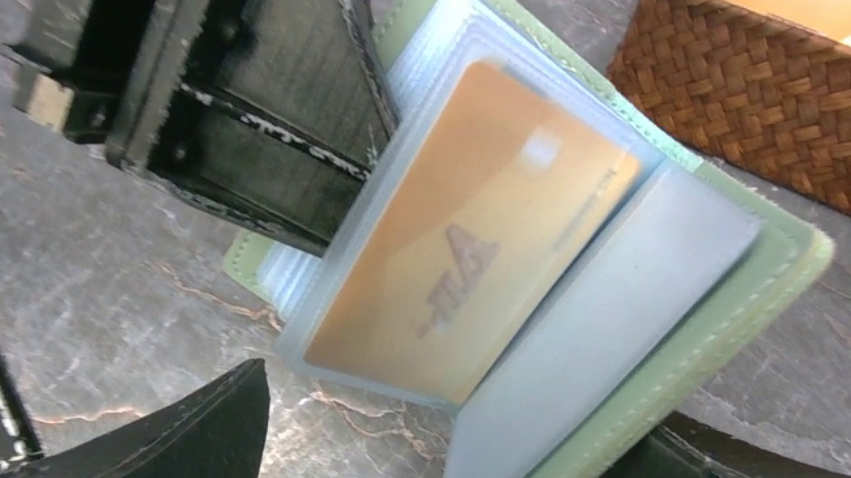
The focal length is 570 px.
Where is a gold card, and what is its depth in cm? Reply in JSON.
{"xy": [515, 183], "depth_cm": 13.3}
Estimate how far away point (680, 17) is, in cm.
24.5
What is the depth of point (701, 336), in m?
0.09
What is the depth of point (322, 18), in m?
0.13
